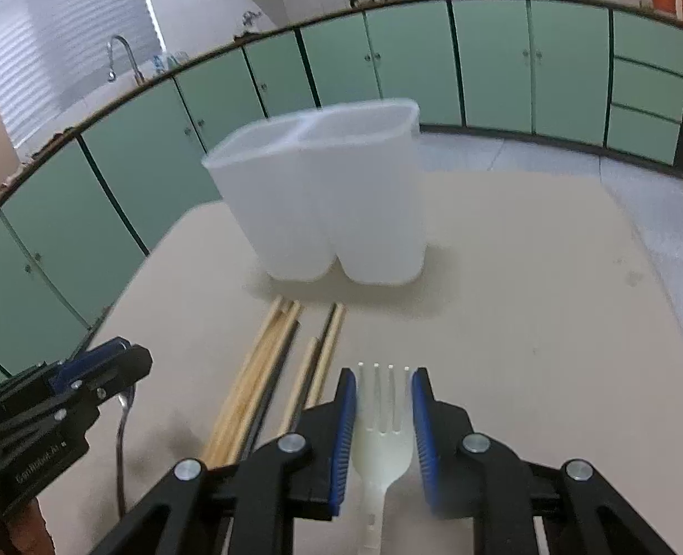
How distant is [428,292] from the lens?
0.810 ft

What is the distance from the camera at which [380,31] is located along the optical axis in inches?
55.59

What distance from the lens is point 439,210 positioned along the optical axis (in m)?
0.32

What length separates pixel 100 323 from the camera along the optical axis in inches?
48.73

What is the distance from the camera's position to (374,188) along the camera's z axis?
7.95 inches

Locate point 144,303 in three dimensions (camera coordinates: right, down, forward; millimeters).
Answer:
(-231, 27, 348)

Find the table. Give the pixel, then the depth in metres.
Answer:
[577, 322], 0.189 metres

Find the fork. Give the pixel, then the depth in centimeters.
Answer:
(379, 450), 10.9 centimeters

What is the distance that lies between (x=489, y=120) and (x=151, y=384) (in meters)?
1.74

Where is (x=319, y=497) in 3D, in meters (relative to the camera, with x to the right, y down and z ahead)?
(-0.006, 0.047, 0.063)

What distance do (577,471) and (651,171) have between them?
1.79m

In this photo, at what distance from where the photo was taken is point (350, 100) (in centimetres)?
184.1

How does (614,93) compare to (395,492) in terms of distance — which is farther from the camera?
(614,93)

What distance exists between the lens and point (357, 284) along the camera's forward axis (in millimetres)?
273

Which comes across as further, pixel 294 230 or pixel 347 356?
pixel 294 230

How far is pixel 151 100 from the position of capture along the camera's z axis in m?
1.15

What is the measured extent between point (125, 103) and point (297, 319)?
1.41 metres

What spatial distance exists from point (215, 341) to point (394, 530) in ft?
0.66

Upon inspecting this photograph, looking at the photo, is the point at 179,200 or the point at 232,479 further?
the point at 179,200
